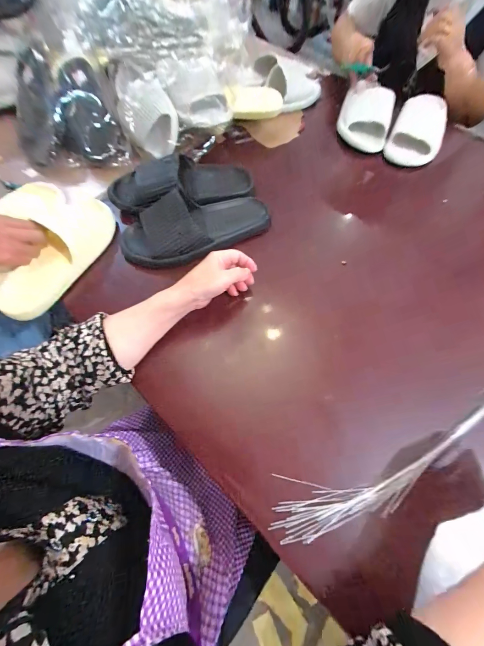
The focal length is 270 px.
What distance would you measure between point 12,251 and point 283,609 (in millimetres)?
1214

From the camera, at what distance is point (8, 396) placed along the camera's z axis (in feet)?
0.92

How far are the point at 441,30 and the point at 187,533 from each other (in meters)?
1.16

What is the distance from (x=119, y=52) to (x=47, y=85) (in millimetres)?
159

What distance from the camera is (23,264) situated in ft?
1.47

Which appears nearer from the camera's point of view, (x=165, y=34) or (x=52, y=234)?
(x=52, y=234)

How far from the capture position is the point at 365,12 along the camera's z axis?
79.4 centimetres

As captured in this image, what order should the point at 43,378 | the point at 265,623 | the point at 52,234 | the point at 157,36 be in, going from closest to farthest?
1. the point at 43,378
2. the point at 52,234
3. the point at 157,36
4. the point at 265,623

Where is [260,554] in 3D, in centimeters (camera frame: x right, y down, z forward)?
(3.5, 44.9, 52.4)

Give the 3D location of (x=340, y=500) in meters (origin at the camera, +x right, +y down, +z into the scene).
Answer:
(0.122, 0.221, 0.336)

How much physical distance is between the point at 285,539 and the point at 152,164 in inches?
25.95

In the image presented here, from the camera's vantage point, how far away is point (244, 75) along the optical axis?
71.5 centimetres

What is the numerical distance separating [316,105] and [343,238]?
0.37m

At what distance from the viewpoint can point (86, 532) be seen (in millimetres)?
235

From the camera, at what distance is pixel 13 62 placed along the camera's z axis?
0.56 meters

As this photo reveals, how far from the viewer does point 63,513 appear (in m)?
0.24

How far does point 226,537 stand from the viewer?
467 mm

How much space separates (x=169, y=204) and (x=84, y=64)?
14.92 inches

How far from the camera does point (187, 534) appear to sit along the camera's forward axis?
41.6cm

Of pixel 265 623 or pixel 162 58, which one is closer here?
pixel 162 58

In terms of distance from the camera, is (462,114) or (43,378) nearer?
(43,378)

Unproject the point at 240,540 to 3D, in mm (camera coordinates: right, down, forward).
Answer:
(-2, 379, 470)

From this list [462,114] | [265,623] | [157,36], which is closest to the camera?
[157,36]
